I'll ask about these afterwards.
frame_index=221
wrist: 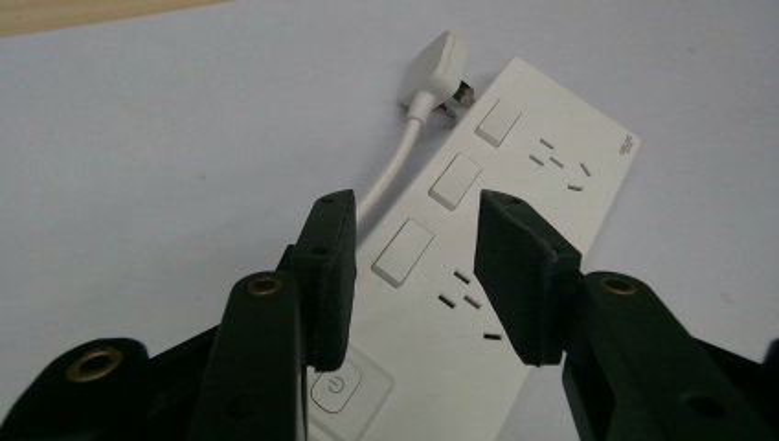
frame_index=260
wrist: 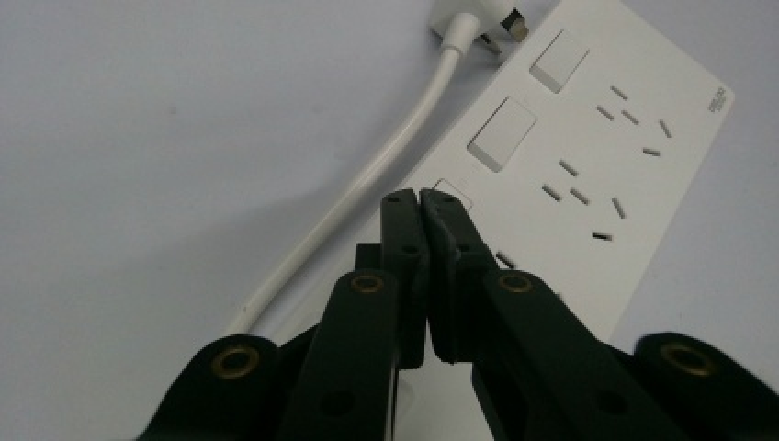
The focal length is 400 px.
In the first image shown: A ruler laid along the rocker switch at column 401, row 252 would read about 0.029 m.
